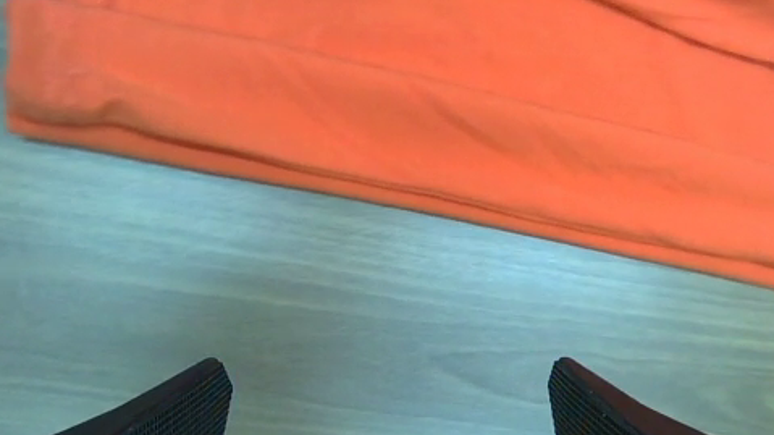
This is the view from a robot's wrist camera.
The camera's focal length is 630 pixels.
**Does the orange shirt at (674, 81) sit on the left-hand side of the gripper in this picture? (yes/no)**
no

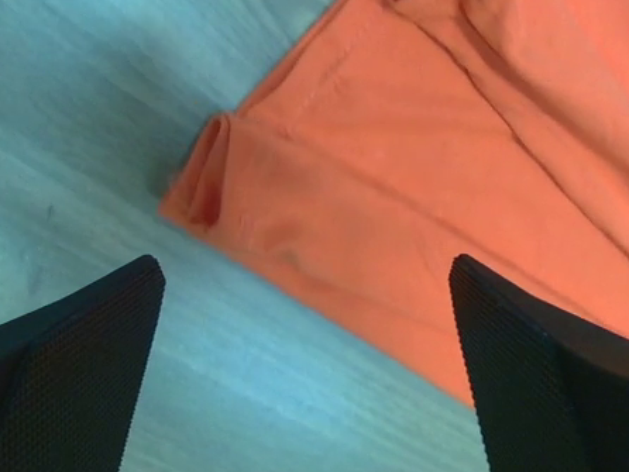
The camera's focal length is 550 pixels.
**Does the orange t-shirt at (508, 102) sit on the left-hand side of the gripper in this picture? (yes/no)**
no

